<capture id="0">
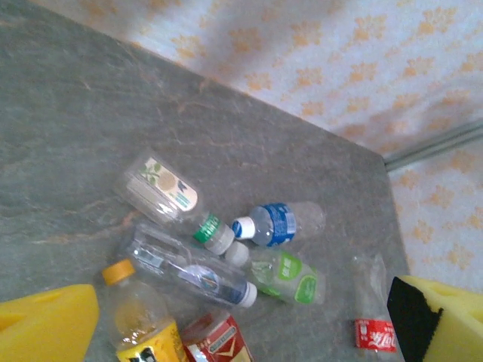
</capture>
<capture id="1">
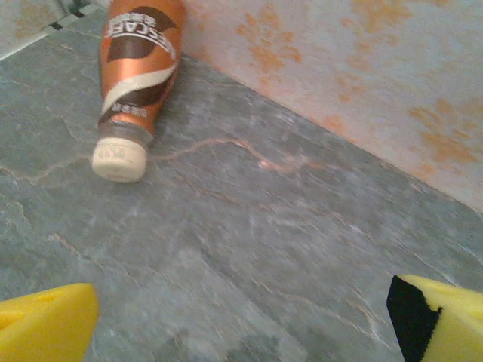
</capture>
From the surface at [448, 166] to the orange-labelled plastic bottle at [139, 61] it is 21 centimeters.
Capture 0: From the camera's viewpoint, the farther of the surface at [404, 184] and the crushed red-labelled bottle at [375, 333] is the surface at [404, 184].
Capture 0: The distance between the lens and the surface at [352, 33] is 46 centimeters.
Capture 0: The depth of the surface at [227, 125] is 52 centimeters.
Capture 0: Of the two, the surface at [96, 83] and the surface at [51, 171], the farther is the surface at [96, 83].
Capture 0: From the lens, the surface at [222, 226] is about 39 centimeters away.
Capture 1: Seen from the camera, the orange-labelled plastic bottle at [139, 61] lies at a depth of 20 centimeters.
